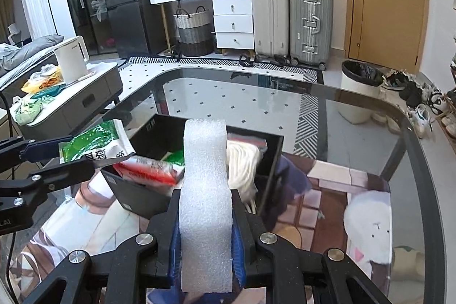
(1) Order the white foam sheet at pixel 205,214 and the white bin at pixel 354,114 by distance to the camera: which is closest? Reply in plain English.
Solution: For the white foam sheet at pixel 205,214 versus the white bin at pixel 354,114, closer to the camera is the white foam sheet.
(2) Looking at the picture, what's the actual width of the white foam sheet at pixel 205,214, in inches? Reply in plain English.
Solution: For the white foam sheet at pixel 205,214, the width is 0.9 in.
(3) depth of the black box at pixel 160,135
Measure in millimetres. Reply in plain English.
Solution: From the viewpoint of this photo, the black box at pixel 160,135 is 312 mm away.
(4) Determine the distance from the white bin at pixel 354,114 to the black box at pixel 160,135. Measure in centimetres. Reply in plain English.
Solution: The white bin at pixel 354,114 and the black box at pixel 160,135 sit about 41.9 cm from each other.
